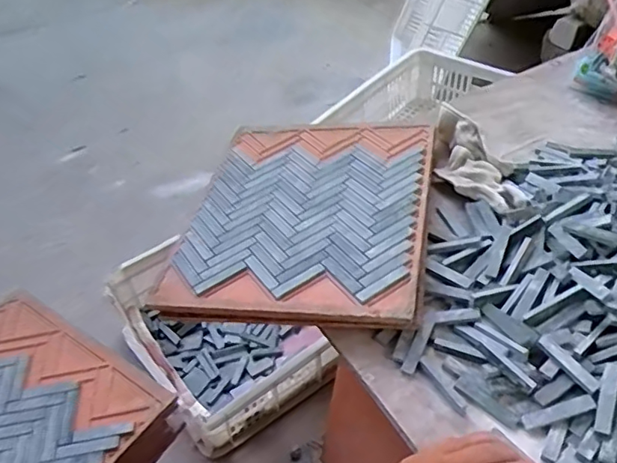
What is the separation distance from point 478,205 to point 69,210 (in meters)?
0.896

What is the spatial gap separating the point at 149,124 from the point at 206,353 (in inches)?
27.44

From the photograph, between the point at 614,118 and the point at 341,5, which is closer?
the point at 614,118

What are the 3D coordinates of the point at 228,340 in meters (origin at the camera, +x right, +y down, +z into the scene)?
(-0.157, 0.212, 1.114)

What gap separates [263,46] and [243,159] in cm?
90.6

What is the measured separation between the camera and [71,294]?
1297mm

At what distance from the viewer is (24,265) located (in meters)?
1.199

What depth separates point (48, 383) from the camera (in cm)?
62.2

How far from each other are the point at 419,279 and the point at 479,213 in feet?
0.473

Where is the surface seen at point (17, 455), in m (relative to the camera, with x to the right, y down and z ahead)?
(-0.293, 0.226, 0.576)

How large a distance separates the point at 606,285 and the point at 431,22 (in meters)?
1.072

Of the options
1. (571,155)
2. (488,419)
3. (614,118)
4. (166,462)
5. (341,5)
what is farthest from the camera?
(341,5)

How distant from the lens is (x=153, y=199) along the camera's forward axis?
1372 mm

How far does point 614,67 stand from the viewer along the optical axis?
0.846 meters

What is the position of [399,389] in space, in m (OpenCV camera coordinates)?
(0.091, 0.158, 0.574)

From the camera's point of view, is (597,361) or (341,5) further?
(341,5)

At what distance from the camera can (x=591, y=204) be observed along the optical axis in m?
0.656

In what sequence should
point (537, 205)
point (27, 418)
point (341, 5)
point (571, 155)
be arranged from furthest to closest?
point (341, 5), point (571, 155), point (537, 205), point (27, 418)

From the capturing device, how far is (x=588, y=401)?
1.729ft

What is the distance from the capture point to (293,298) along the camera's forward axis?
2.020 feet

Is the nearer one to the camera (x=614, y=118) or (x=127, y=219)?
(x=614, y=118)

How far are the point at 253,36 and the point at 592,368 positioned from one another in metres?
1.246

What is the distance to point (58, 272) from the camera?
127.5 centimetres
